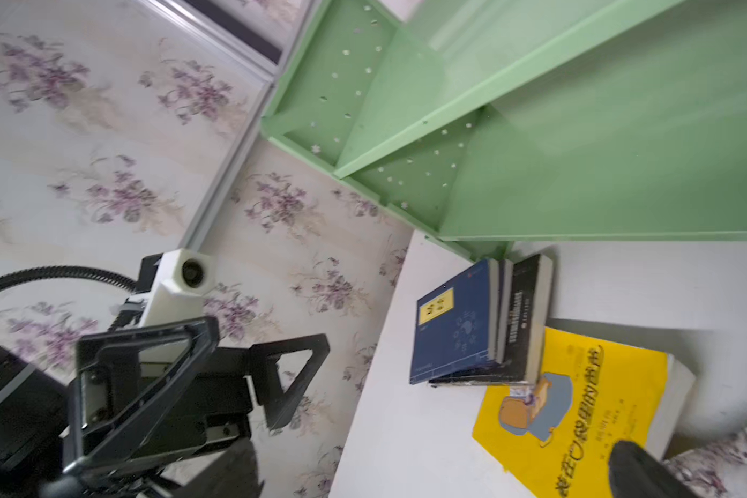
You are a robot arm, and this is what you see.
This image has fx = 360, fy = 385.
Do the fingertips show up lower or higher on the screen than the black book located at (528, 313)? lower
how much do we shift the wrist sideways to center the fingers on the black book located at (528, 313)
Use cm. right 11.6 cm
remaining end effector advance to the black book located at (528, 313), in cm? 29.0 cm
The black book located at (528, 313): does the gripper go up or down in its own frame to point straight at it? down
